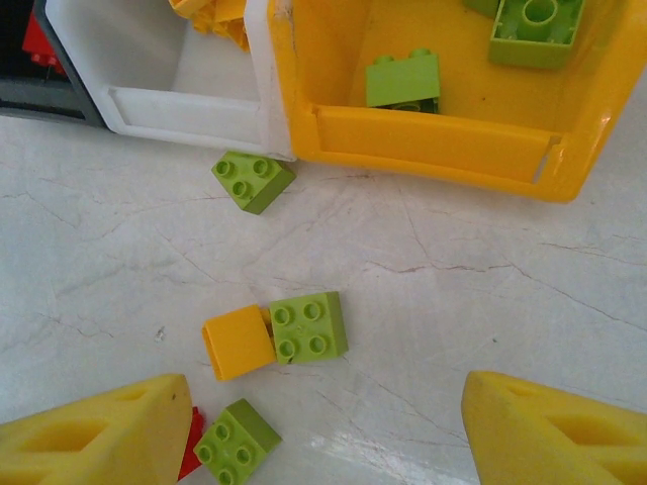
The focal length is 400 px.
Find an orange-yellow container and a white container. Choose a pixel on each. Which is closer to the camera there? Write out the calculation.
Orange-yellow container: at (518, 130), depth: about 14.4 cm
White container: at (160, 80), depth: about 24.2 cm
Comparison: 14.4 < 24.2
Closer: orange-yellow container
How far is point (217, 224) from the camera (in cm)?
23.8
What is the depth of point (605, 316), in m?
0.167
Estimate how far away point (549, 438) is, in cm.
6.1
